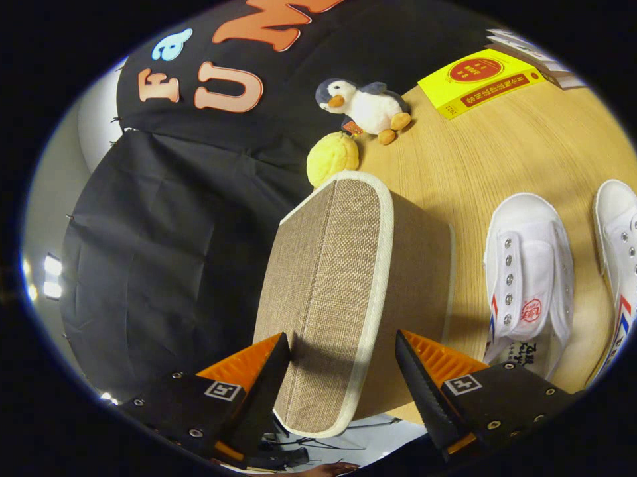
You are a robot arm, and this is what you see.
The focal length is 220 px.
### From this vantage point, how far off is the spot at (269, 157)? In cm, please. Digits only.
101.6

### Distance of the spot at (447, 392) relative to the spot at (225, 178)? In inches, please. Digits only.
44.8

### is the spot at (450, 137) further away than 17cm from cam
Yes

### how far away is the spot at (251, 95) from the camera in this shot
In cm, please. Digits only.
62.7

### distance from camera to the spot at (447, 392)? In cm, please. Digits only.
5.5

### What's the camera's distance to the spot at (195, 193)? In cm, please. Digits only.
93.8

